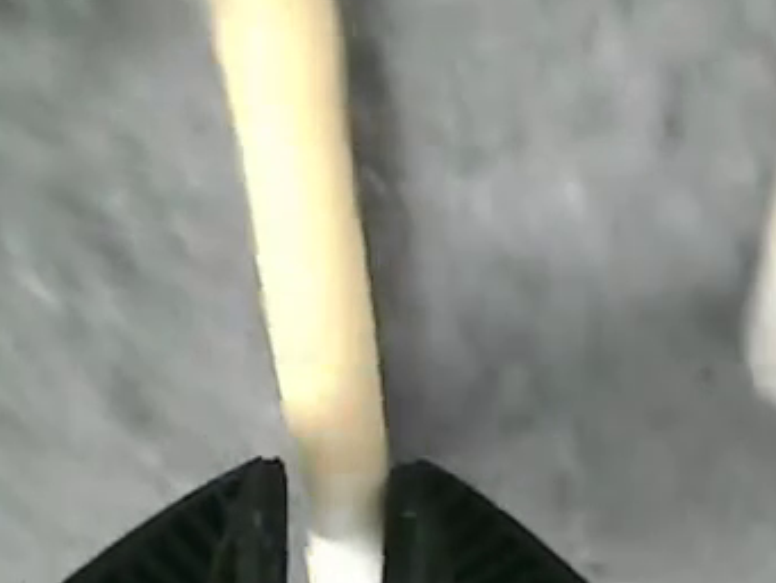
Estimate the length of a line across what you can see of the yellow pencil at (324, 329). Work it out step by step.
True span ≈ 1.2 cm
Edges: (269, 336), (373, 323)
Span in pixels = √((373 − 269)² + (336 − 323)²) = 105 px
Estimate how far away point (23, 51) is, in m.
0.105
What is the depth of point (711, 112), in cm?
10.0
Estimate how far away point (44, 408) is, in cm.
13.2
